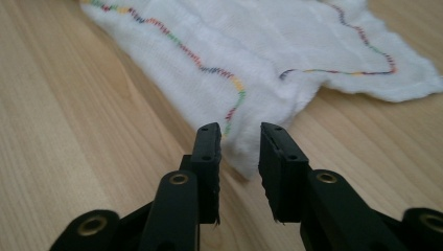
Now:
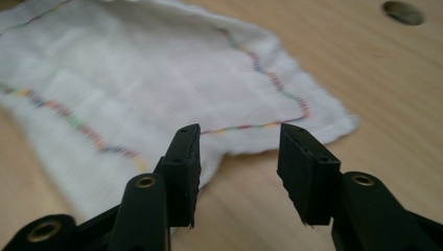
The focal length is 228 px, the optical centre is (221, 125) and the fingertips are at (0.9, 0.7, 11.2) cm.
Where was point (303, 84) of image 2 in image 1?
[391, 41]
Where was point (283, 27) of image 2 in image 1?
out of view
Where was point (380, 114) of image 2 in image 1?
out of view
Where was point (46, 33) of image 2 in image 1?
out of view
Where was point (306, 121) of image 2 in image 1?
[393, 76]
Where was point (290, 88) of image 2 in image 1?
[377, 43]
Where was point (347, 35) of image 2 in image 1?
out of view
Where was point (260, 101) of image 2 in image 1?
[347, 51]
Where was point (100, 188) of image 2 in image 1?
[205, 100]
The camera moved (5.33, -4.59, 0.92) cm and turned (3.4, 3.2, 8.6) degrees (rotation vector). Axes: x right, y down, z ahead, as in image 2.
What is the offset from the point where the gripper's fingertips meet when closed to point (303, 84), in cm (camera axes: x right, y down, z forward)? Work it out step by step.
Same point in image 1: (391, 41)
Lens distortion: small
Corrected for the turn = (391, 41) rotated by (-3.4, -3.2, -8.6) degrees = (356, 37)
Shift in x = 356 - 303 = 53 px
Pixels from centre = 356 - 221 = 135 px
Depth = (focal length · move right - pixels from centre · move ahead) / shift = (228 · 5.33 - 135 · 0.92) / 53 = (1215.24 - 124.2) / 53 = 1091.04 / 53 = 20.6 cm
Right of the camera = (x - centre x) · depth / focal length = (303 - 221) · 20.6 / 228 = 7.4 cm
Down from the camera = (y - centre y) · depth / focal length = (84 - 125) · 20.6 / 228 = -3.7 cm
Offset = (right, down, depth) - fingertips = (7.4, -3.7, 20.6) - (0.9, 0.7, 11.2) = (6.5, -4.4, 9.4) cm
Between the fingers? no
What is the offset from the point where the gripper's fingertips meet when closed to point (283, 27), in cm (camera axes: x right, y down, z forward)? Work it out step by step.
Same point in image 1: out of view, so can't triangulate
Estimated depth ≈ 24.4 cm
Right of the camera = (x - centre x) · depth / focal length = (283 - 221) · 24.4 / 228 = 6.6 cm
Down from the camera = (y - centre y) · depth / focal length = (27 - 125) · 24.4 / 228 = -10.5 cm
Offset = (right, down, depth) - fingertips = (6.6, -10.5, 24.4) - (0.9, 0.7, 11.2) = (5.7, -11.2, 13.2) cm
Between the fingers? no
